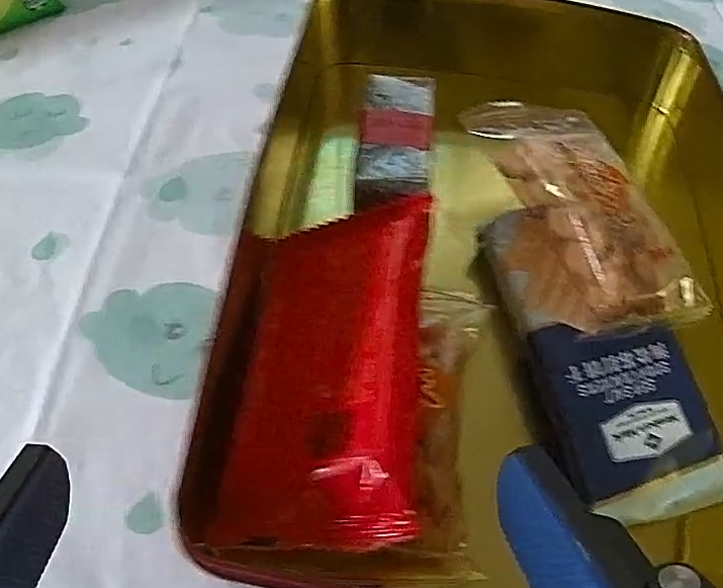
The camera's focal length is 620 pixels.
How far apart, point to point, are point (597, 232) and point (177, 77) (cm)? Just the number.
21.1
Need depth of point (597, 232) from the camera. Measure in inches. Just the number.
7.5
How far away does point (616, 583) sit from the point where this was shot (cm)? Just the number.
7.5
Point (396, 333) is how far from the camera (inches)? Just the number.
6.6
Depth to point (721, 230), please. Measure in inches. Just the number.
8.6
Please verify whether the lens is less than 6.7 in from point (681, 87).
no
